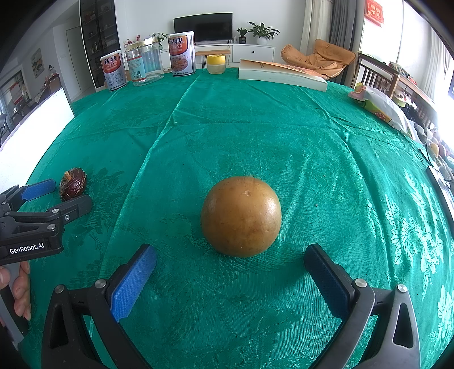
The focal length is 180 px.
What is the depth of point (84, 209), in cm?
11.9
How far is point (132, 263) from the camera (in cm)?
7.9
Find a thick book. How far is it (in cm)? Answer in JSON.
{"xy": [281, 74], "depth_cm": 29.7}
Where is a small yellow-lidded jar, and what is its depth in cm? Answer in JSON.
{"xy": [216, 64], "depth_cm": 32.8}
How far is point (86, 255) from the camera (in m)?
0.103
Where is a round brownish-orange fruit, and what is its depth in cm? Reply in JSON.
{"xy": [241, 216], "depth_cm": 8.5}
